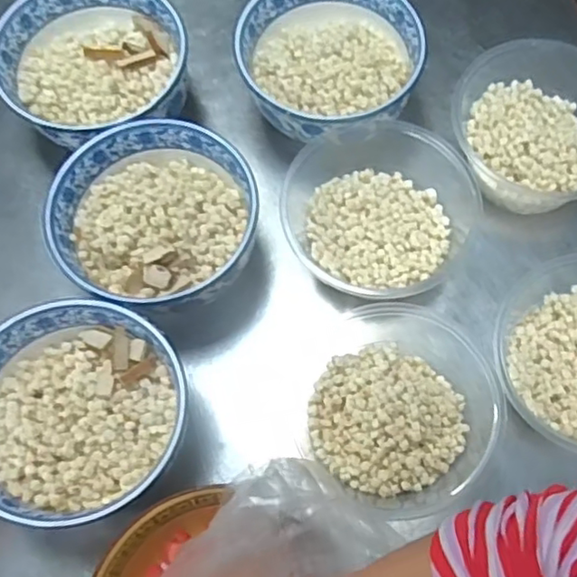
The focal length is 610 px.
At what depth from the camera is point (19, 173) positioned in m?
0.666

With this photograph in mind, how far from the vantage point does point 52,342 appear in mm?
535

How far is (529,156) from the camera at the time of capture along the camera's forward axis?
570 millimetres

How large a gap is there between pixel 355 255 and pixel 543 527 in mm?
316

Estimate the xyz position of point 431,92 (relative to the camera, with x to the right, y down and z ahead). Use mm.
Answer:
(154, -200, 663)

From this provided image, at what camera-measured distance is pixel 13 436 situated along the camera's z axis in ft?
1.576

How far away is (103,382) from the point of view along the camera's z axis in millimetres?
500

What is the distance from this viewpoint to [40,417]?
487 mm

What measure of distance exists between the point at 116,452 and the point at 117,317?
106 mm

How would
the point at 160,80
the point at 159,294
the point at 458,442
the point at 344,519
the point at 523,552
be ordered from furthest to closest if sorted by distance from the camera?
the point at 160,80, the point at 159,294, the point at 458,442, the point at 344,519, the point at 523,552

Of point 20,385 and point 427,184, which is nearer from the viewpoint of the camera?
point 20,385

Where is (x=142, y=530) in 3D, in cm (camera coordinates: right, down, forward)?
(-10.5, 17.8, 44.1)

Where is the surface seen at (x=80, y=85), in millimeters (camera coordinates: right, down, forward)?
(-184, -178, 618)

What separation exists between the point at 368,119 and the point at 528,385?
28.0 cm

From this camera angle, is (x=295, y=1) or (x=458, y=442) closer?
(x=458, y=442)

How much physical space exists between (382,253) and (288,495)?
0.824ft

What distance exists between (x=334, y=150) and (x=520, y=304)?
0.735ft

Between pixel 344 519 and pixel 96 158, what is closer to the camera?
pixel 344 519

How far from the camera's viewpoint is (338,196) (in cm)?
57.3

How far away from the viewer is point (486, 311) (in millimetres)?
559

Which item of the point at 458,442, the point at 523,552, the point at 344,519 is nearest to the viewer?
the point at 523,552

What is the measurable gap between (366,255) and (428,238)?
5.8 centimetres

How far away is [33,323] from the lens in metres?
0.512
